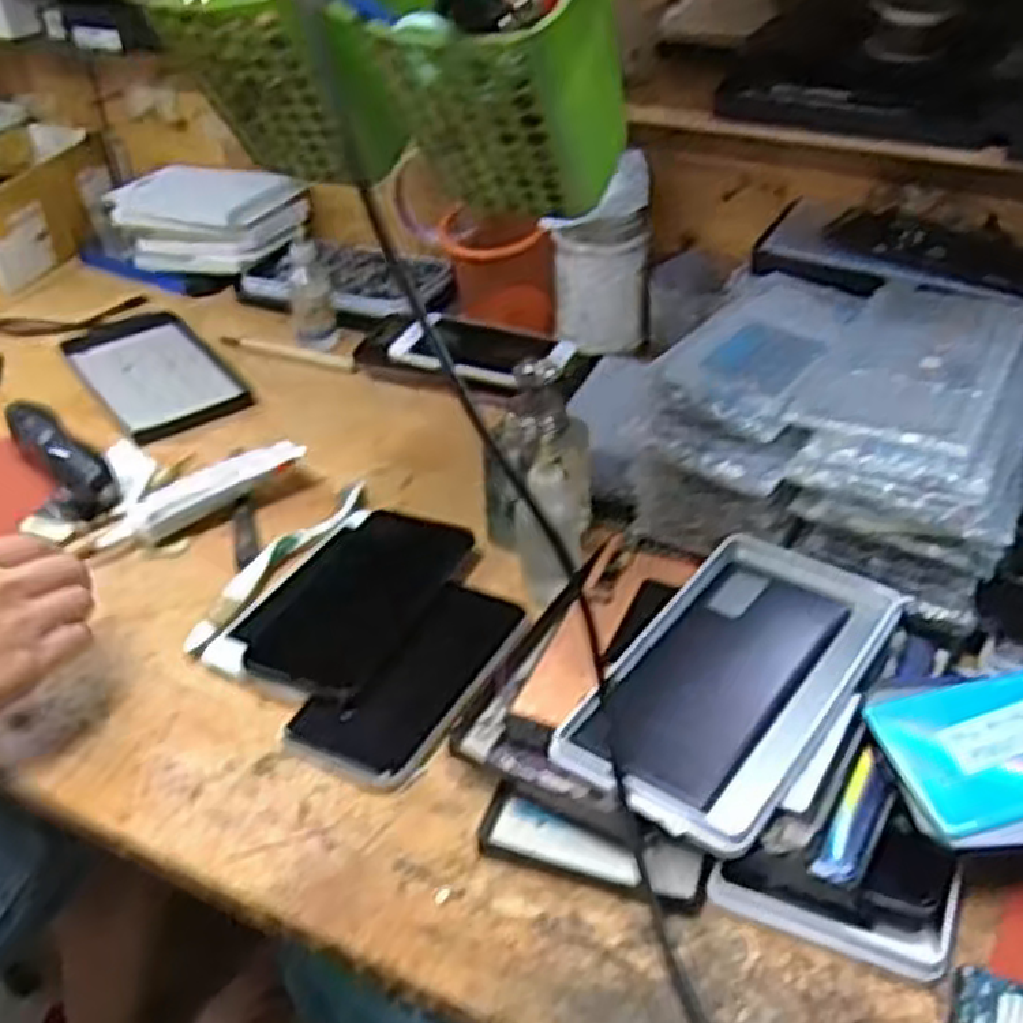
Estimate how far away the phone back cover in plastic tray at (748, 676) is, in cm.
54.0
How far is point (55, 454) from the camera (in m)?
0.733
